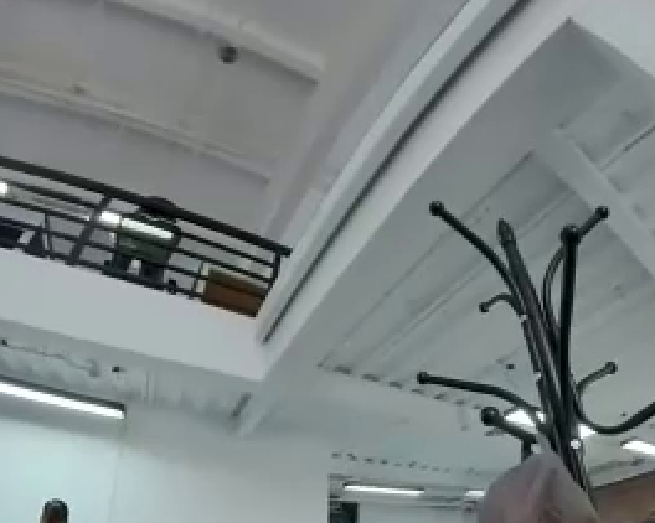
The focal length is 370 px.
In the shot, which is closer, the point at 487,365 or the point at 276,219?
the point at 487,365

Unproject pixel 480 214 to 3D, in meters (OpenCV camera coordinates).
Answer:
(0.648, -0.228, 1.597)

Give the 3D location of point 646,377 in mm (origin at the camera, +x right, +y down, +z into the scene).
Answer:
(2541, 755, 2264)

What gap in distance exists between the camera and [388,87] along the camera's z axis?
327.8 centimetres

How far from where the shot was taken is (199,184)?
471.4 cm

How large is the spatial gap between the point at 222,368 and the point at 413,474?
2.765 meters

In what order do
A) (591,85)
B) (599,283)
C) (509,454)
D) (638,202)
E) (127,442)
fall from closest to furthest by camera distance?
1. (591,85)
2. (638,202)
3. (599,283)
4. (127,442)
5. (509,454)

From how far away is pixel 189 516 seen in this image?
98.99 inches

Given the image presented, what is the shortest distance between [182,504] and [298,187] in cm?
323.3

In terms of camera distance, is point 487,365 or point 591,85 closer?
point 591,85

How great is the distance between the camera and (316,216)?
1.884m

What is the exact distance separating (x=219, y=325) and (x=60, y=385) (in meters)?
1.752

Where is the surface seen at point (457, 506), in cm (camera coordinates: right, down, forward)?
(158.4, 295.8, 372.5)

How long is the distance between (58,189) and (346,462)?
12.202 ft

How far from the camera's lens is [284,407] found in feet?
9.972

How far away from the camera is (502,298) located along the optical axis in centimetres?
60.5

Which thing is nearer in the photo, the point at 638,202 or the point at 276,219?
the point at 638,202

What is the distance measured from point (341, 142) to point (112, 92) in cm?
273.7

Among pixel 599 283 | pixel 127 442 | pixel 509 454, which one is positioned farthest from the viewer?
pixel 509 454

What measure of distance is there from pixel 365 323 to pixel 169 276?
1671 mm

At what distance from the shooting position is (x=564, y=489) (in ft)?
0.843

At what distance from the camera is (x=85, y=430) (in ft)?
8.833

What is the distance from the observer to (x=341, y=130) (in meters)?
3.671
